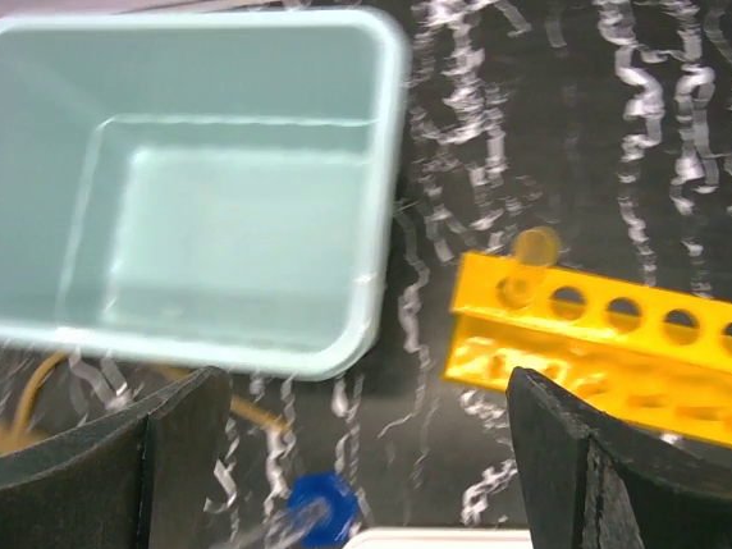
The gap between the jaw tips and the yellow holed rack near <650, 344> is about 22.5cm.
